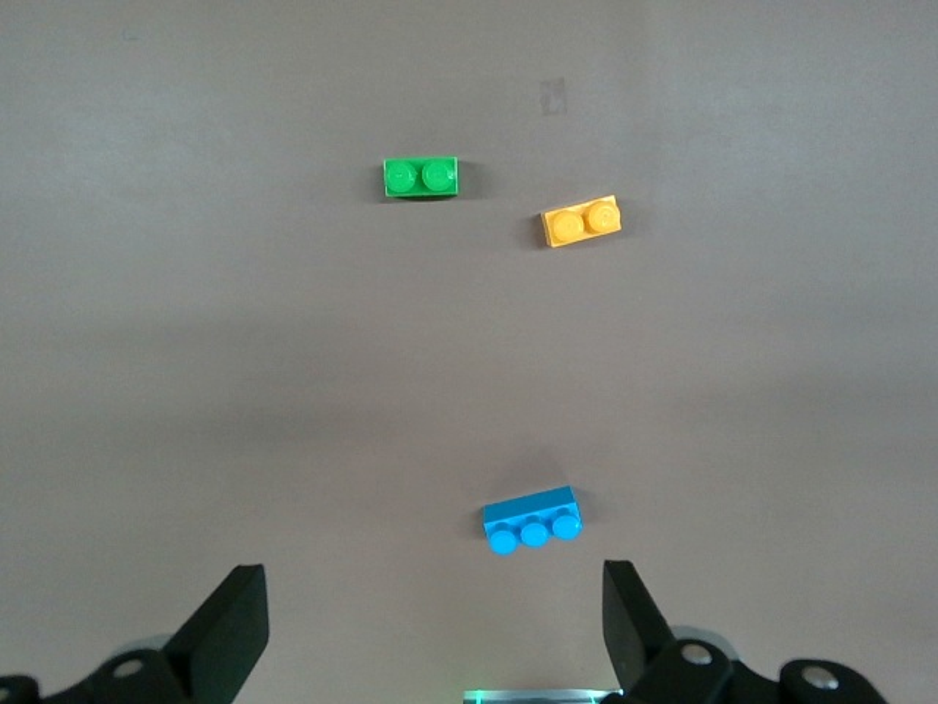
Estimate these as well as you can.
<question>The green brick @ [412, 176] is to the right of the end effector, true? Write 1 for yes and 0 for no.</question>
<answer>0</answer>
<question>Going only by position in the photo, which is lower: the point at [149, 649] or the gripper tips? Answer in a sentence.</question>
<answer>The point at [149, 649] is lower in the photo.</answer>
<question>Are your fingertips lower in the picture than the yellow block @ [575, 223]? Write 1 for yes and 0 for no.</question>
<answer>1.</answer>
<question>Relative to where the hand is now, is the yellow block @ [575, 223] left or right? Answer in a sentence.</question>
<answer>Relative to the end effector, the yellow block @ [575, 223] falls on the right.</answer>
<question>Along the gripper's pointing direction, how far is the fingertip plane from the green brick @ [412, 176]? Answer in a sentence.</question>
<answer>Counting only the direction the gripper points, the green brick @ [412, 176] is ahead of the jaw tips by 324 mm.</answer>
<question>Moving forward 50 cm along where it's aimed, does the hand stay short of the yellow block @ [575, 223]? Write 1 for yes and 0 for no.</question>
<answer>0</answer>
